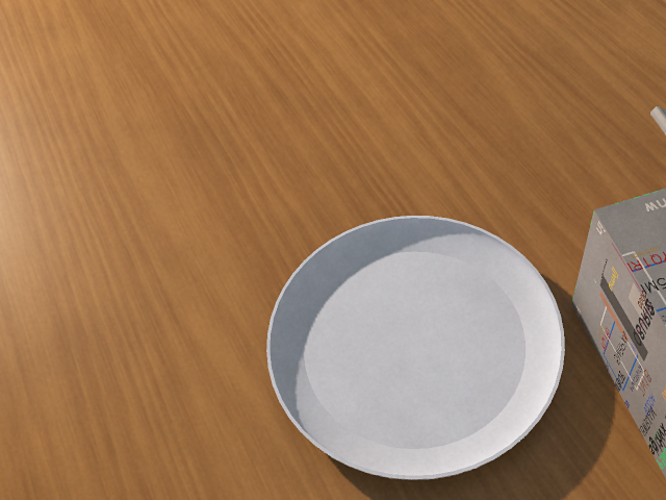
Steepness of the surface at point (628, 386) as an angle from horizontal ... 90 degrees
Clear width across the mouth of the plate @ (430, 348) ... 13.6 centimetres
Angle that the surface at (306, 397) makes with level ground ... 17 degrees
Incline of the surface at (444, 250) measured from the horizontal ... 14 degrees
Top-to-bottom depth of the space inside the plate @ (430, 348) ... 0.9 centimetres
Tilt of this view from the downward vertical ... 35 degrees
